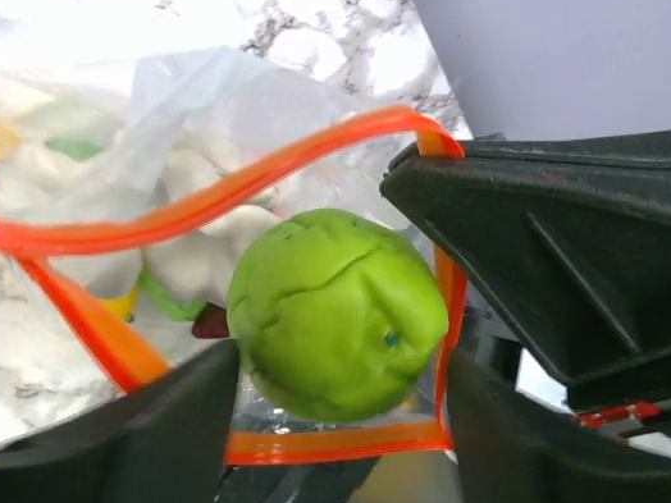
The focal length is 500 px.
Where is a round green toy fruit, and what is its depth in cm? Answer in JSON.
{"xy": [337, 312], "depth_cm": 13.0}
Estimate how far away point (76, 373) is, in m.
0.313
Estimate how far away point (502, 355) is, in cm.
37.6
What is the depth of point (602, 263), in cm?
12.9
